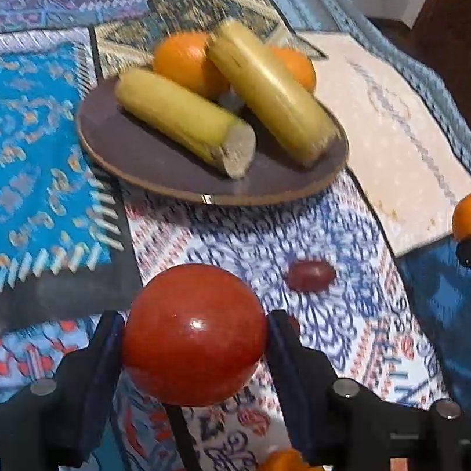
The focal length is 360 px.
Scanning the image column by column from left to right, which do you reach first, the red tomato at (194, 345) or the small dark red fruit at (306, 274)?
Answer:
the red tomato
Does hugging the right side of the frame give less or more clearance from the brown plate at (132, 151) than hugging the left side?
Answer:
more
Suppose a light puff of air blows the red tomato at (194, 345) slightly toward the camera's left. Do the red tomato at (194, 345) and the small dark red fruit at (306, 274) end up further apart or closer together?
Answer:
further apart
